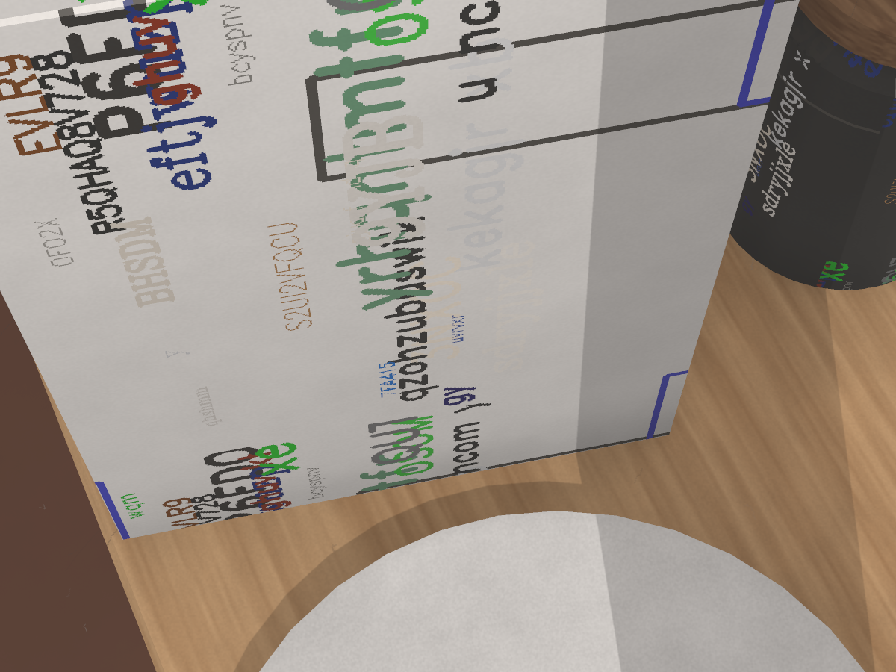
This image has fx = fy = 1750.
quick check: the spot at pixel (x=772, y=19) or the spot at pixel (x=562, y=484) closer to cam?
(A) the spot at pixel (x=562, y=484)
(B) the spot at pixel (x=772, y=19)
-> B
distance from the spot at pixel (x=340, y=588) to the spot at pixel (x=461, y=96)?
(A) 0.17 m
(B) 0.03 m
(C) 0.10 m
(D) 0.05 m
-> A
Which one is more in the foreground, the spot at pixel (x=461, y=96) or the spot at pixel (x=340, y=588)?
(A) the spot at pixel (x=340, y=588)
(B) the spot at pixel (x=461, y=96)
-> B
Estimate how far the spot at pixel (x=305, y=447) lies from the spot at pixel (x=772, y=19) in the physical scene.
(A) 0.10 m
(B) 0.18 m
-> B
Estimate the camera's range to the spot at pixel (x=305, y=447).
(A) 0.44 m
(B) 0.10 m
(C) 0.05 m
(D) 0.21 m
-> A
